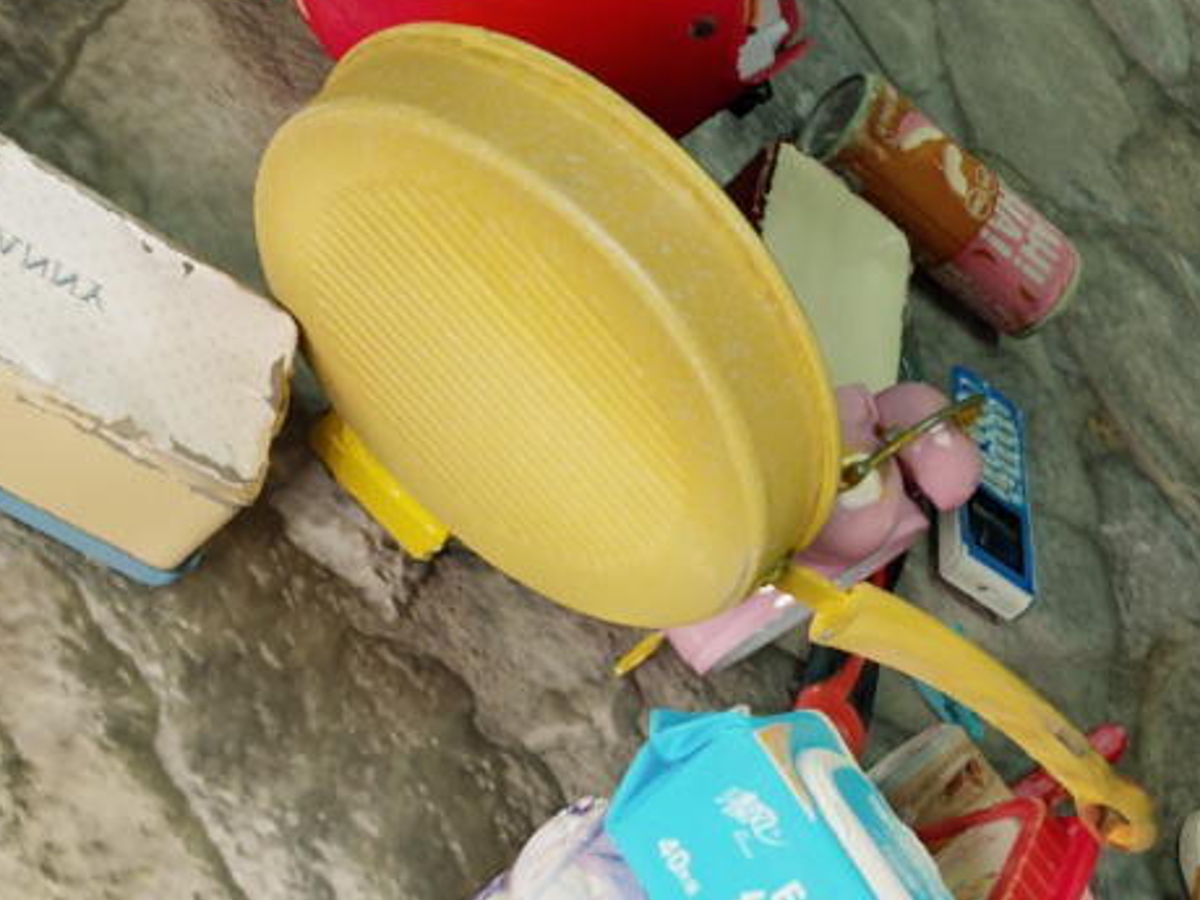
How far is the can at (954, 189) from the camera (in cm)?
115.1
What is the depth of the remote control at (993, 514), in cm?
108.9
